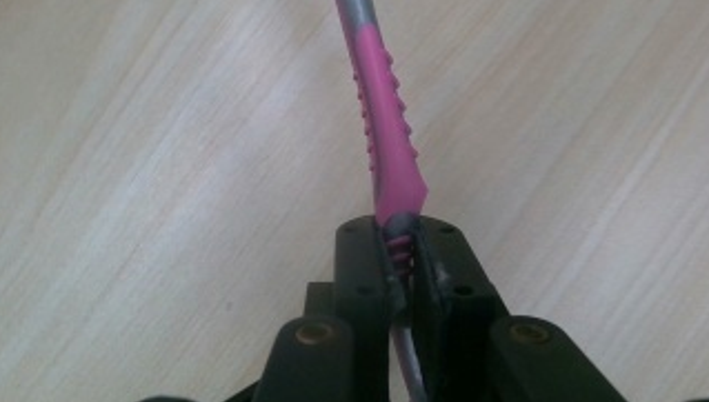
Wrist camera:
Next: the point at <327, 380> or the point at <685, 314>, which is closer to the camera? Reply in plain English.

I'd say the point at <327, 380>.

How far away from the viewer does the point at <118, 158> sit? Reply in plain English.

0.136 m, roughly.

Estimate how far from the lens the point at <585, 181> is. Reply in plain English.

Roughly 0.156 m.

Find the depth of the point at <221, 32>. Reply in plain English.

I'd say 0.140 m.

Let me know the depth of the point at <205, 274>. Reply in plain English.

I'd say 0.139 m.

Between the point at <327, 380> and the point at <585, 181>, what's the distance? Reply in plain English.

Around 0.127 m.

